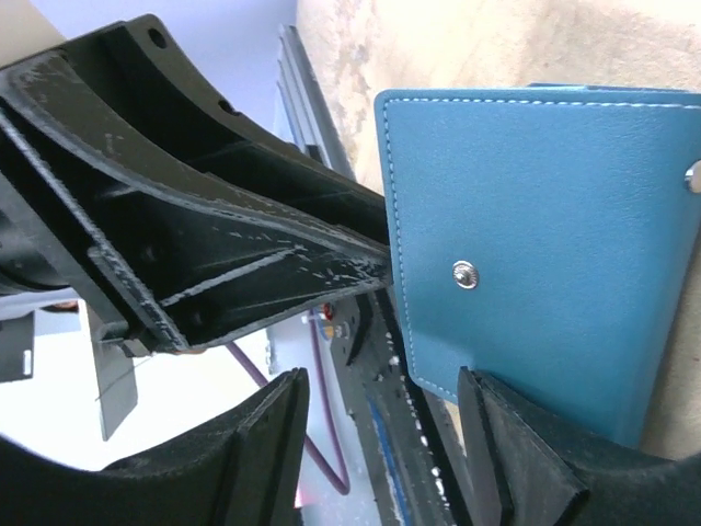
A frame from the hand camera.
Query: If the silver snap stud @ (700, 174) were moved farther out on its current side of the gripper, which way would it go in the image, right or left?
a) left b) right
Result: b
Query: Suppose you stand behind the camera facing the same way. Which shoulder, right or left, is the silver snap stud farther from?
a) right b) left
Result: b
